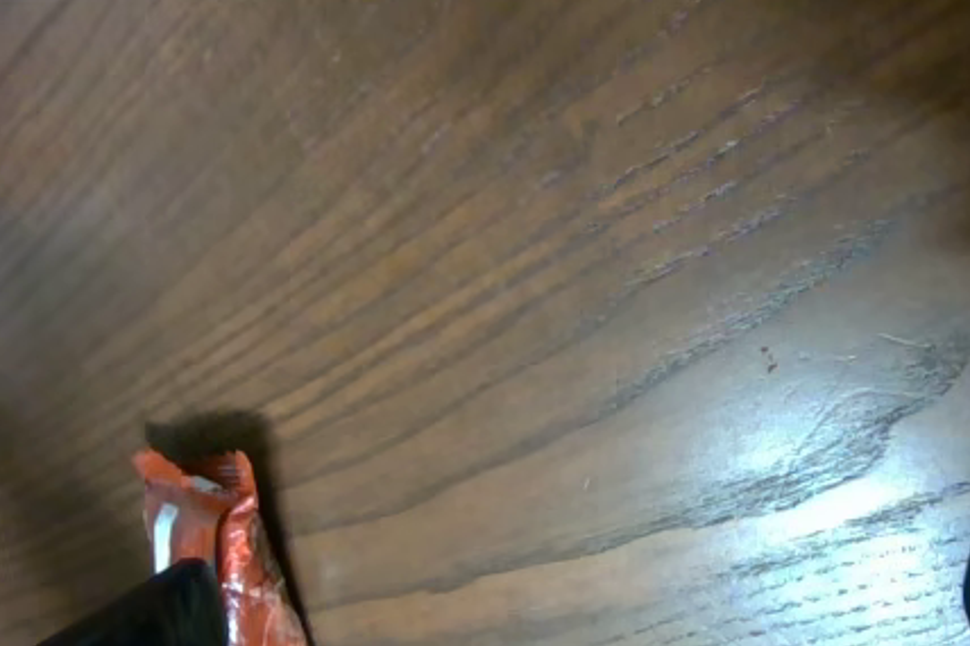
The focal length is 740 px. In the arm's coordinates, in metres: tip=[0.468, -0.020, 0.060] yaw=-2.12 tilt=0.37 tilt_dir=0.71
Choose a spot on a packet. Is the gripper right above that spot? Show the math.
Packet: at (200, 504)
Where the gripper would land: (686, 407)
Error right in the image ~ -0.140 m
Error up in the image ~ -0.051 m
Image right, in the arm's axes = (cos(yaw), sin(yaw)) = (cos(-2.12), sin(-2.12)) = (-0.522, -0.853)
Image up, in the arm's axes = (-sin(yaw), cos(yaw)) = (0.853, -0.522)
Move = error right * image right + error up * image up = -0.140 * (-0.522, -0.853) + (-0.051) * (0.853, -0.522) = (0.030, 0.146) m
Goal = tip + move = (0.468, -0.020) + (0.030, 0.146) = (0.498, 0.126) m
Length of the move = sqrt(0.030**2 + 0.146**2) = 0.149 m
Lined up (within 0.02 m)? 0.149 >= 0.02, so no
